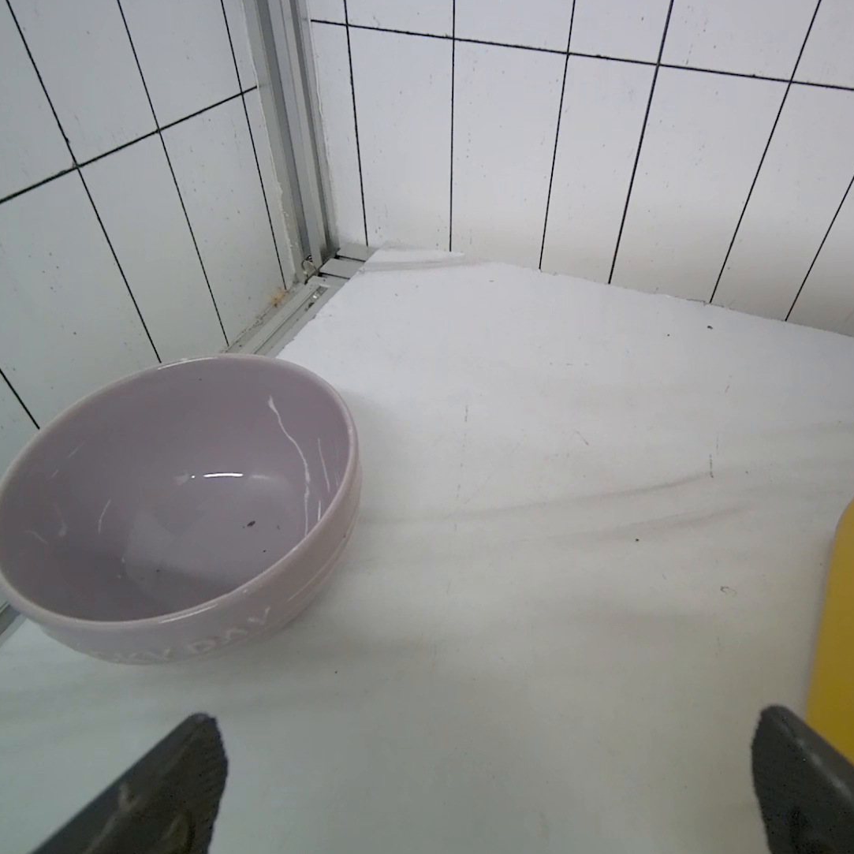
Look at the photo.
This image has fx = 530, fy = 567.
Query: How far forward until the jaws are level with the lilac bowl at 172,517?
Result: ~117 mm
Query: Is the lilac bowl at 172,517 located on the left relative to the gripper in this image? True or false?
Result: true
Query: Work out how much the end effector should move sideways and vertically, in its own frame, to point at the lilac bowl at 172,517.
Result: left by 124 mm, then down by 41 mm
